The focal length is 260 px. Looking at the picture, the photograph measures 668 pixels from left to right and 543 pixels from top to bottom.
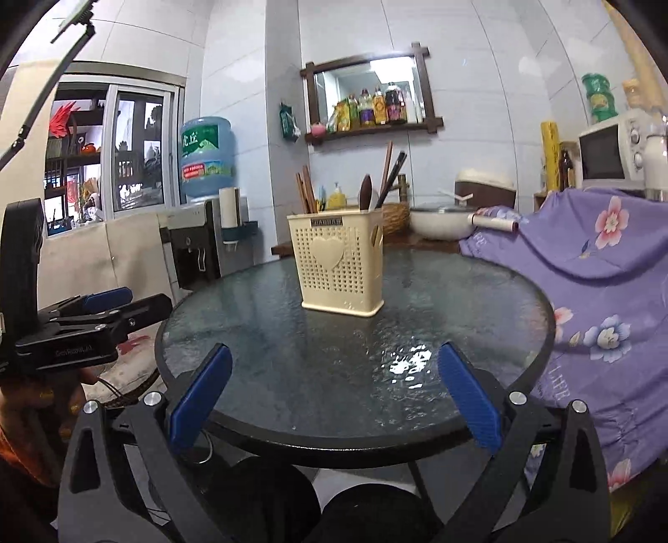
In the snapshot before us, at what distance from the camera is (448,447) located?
0.515ft

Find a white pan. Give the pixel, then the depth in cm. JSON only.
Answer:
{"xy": [438, 223], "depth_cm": 87.1}

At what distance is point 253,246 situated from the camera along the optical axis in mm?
1262

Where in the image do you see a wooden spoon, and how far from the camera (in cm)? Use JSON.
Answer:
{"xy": [366, 193], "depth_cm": 34.2}

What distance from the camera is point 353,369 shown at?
0.264 meters

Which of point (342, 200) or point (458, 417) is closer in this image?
point (458, 417)

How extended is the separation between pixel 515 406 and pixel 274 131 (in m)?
1.316

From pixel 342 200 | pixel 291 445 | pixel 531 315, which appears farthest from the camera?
pixel 342 200

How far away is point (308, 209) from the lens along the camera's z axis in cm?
44.4

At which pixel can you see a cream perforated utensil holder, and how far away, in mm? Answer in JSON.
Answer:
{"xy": [338, 264], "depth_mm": 380}

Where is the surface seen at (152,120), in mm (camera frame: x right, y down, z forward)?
(-978, -803, 948)

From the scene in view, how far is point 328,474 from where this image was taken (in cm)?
69.9

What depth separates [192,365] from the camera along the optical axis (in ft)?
0.905

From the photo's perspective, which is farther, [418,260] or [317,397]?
[418,260]

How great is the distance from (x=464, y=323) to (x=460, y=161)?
1.143 m

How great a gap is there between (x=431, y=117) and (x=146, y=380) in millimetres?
1531

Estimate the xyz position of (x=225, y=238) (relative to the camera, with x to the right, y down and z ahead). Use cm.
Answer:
(-46.6, -13.4, 102.7)

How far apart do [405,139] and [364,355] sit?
4.185 feet

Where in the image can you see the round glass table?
(438, 317)

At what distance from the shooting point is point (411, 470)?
0.665 metres

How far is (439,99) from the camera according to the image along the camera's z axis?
1.078 metres
